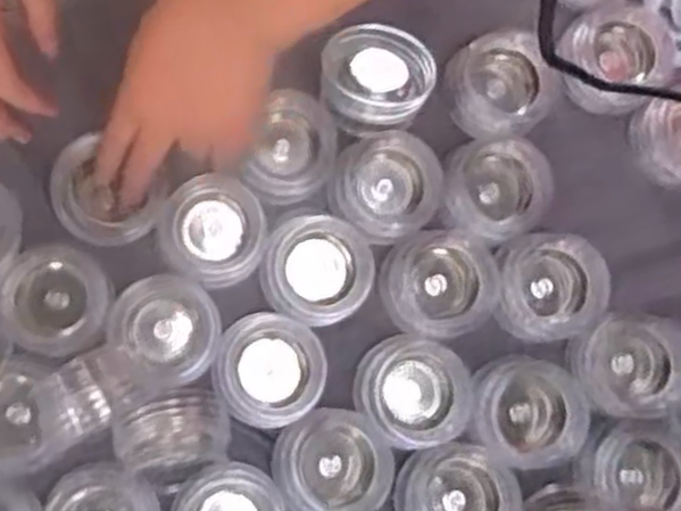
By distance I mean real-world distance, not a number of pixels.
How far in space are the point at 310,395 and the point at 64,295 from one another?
0.15 metres

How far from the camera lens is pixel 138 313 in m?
0.49

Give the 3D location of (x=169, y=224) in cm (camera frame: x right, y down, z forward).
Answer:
(-10.0, -1.8, 50.9)

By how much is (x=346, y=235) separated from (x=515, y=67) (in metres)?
0.16

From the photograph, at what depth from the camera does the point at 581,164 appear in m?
0.58

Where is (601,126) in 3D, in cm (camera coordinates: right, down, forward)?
(16.1, -8.1, 58.4)

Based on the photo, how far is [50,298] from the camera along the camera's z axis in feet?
1.60

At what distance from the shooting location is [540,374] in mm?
546

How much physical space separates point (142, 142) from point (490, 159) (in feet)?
0.71

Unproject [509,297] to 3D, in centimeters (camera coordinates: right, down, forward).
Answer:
(9.6, 2.4, 53.7)

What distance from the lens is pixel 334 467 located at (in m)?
0.50

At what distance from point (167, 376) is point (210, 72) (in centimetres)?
17.1

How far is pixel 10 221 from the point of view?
484mm

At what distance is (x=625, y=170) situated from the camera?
57.8 centimetres

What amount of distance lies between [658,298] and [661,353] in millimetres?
42

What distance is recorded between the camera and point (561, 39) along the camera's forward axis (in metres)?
0.57

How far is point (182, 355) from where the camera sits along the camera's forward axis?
1.628 feet
